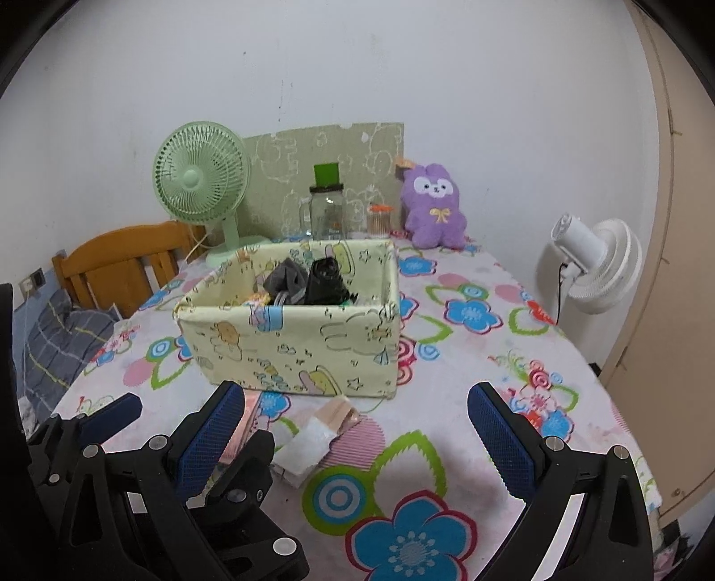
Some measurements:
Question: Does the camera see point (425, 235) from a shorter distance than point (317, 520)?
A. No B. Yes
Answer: A

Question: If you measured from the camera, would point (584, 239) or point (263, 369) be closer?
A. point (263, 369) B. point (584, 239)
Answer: A

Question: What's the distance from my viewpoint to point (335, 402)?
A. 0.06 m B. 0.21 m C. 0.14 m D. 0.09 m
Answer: B

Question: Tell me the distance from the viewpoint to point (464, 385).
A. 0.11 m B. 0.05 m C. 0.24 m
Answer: C

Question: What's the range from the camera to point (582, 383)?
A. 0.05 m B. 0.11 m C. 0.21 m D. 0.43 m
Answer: C

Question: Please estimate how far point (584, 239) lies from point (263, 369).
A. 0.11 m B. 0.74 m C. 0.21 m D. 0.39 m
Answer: B

